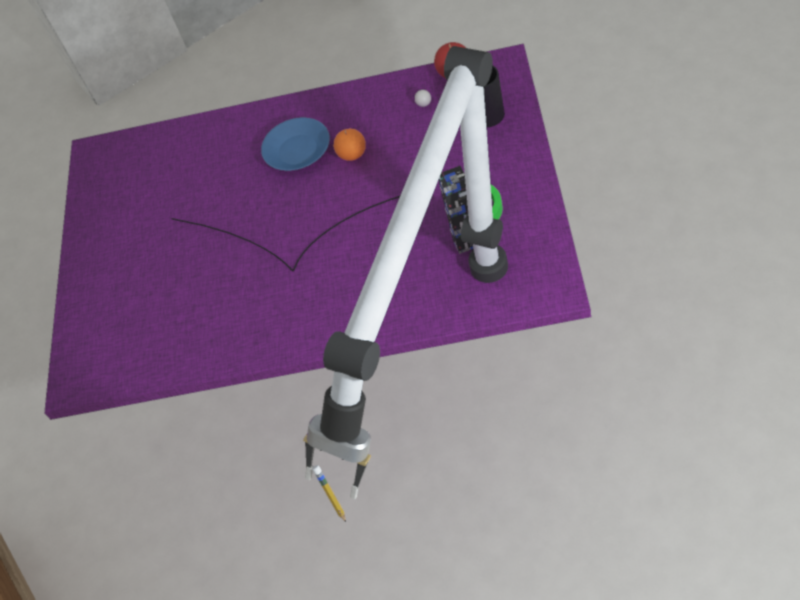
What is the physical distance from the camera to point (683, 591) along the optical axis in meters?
2.334

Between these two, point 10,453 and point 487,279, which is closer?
point 487,279

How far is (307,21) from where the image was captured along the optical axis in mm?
3615

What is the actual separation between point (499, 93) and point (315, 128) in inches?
15.30

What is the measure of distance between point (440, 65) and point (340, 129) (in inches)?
9.53

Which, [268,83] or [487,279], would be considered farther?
[268,83]

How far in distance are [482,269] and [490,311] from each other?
76 millimetres

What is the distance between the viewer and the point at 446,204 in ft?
6.257

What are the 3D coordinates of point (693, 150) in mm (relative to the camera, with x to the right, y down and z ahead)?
(808, -411, 3006)

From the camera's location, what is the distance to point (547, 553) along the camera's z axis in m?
2.437

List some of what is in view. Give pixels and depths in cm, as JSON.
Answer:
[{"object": "pencil", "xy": [329, 492], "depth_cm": 158.0}, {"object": "box", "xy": [455, 203], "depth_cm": 189.6}]

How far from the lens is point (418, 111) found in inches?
87.93

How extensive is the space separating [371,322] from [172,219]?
0.883 metres

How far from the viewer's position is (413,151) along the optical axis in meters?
2.174

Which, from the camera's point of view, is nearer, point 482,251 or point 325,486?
point 325,486

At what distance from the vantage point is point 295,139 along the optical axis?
7.376 ft

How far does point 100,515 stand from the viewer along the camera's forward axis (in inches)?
106.48

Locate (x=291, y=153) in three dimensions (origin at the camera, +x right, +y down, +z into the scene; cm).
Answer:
(-22.1, -29.9, 222.8)
